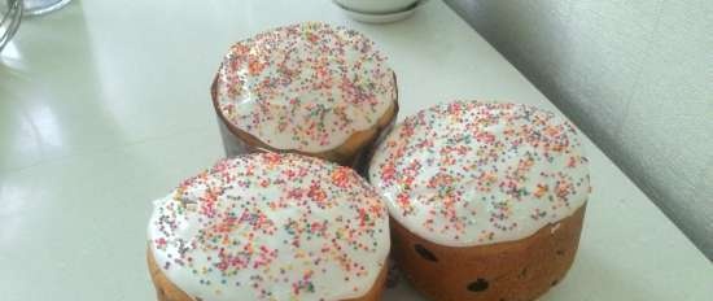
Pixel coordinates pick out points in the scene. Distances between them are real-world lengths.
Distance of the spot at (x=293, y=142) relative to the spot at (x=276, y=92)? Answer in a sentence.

The estimated distance from the spot at (x=293, y=142) to the spot at (x=276, y=92) is 1.4 in.

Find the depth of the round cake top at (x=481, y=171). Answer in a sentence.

Measured from the camera, the round cake top at (x=481, y=171) is 24.8 in away.

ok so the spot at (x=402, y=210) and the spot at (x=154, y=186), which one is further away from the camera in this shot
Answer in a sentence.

Depth comparison of the spot at (x=402, y=210) and the spot at (x=154, y=186): the farther is the spot at (x=154, y=186).

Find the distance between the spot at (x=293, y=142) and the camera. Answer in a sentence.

The camera sees the spot at (x=293, y=142) at a depth of 26.6 in.

